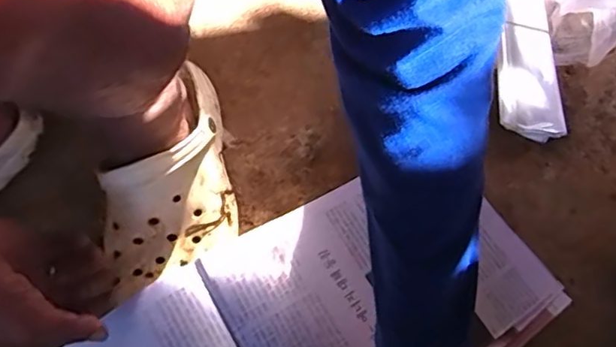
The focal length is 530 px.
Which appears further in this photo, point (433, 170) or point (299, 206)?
point (299, 206)

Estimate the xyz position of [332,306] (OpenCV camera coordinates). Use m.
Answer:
(0.026, 0.117, 0.500)

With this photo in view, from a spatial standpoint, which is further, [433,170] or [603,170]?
[603,170]

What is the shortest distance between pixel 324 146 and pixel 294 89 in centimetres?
8.0

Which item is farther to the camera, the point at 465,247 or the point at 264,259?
the point at 264,259

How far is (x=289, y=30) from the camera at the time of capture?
649mm

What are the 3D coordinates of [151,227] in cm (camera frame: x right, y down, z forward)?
(-13.4, 4.4, 51.2)

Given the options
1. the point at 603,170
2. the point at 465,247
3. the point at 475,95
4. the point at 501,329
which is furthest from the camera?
the point at 603,170

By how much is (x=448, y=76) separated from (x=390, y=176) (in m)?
0.072

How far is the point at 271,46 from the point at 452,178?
0.399 m

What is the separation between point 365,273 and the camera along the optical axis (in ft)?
1.689

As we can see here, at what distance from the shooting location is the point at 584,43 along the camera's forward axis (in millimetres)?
592

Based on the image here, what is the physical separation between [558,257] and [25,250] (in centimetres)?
46.2

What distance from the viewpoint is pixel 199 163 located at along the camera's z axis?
53.0 centimetres

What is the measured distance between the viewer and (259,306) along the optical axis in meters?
0.494

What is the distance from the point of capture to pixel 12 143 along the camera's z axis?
56.9cm

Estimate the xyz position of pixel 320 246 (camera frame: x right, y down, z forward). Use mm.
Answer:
(15, 67, 521)

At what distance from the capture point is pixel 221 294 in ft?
1.637

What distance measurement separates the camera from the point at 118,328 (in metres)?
0.489

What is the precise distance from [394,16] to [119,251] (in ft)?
1.182

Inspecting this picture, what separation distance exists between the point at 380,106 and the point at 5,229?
0.312 meters

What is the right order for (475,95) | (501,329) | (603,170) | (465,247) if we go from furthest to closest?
(603,170), (501,329), (465,247), (475,95)

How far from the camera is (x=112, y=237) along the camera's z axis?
1.684 ft
